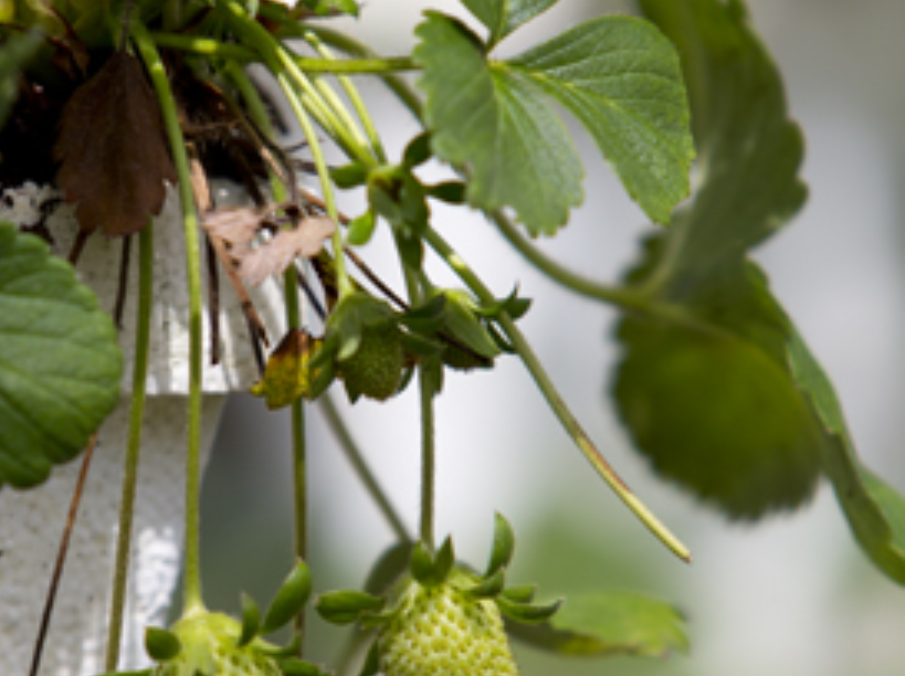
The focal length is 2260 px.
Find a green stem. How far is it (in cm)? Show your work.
Pixel: (193, 309)
Endpoints: (140, 24), (200, 608)
Span in the image = sqrt((200 - 140)^2 + (608 - 24)^2) = 587 px
Real span: about 7.5 cm
Depth = focal length * real span / span in the image = 2260 * 7.5 / 587 = 28.9 cm
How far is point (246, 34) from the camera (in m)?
0.306
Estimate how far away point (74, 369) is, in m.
0.259
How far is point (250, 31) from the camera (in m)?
0.304
